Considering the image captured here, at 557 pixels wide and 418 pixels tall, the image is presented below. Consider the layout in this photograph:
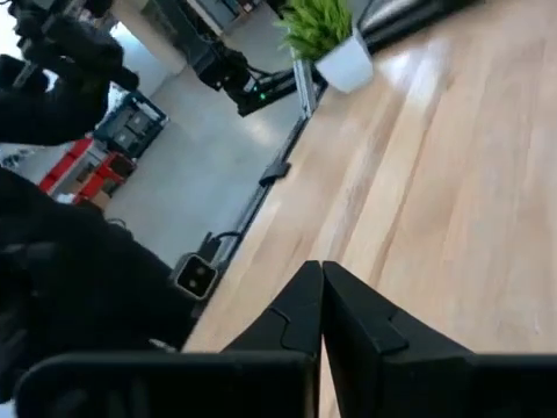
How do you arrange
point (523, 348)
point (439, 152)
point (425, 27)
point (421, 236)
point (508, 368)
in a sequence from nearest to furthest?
point (508, 368) → point (523, 348) → point (421, 236) → point (439, 152) → point (425, 27)

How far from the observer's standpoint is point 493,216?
0.27m

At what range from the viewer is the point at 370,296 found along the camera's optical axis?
80 millimetres

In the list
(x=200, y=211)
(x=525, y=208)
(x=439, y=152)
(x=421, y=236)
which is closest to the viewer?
(x=525, y=208)

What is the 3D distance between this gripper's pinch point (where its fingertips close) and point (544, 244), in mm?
195

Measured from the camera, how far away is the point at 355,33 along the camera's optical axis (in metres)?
0.52

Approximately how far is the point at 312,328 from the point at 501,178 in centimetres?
27.5

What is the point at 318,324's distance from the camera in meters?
0.07

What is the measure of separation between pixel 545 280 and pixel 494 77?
0.23 m

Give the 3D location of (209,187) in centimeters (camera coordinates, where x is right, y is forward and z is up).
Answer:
(-61.8, 337.5, 19.2)

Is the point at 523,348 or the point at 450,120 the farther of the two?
the point at 450,120

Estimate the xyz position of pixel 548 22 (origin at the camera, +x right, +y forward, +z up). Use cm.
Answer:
(26.3, 36.1, 18.1)

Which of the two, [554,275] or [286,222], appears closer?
[554,275]

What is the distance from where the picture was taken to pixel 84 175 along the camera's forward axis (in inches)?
175.77

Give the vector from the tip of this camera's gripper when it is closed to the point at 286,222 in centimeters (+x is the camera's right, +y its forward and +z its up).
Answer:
(-0.2, 34.9, 0.3)

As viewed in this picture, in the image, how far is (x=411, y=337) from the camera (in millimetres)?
62

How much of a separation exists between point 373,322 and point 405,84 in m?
0.47

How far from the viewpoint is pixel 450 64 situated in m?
0.43

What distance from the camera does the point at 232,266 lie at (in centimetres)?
47.9

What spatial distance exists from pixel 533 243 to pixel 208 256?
1.163 feet

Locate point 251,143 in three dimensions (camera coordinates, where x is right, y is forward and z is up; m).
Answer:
(-0.246, 3.411, 0.593)

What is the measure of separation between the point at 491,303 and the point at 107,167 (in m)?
4.96

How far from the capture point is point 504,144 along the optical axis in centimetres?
30.2

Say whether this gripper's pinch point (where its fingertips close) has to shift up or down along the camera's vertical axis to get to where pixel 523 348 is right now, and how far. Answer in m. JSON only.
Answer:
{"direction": "down", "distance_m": 0.057}

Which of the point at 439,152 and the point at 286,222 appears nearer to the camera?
the point at 439,152

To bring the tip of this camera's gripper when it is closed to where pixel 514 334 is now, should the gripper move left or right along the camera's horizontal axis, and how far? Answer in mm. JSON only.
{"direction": "right", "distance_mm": 122}

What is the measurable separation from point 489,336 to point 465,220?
93 mm
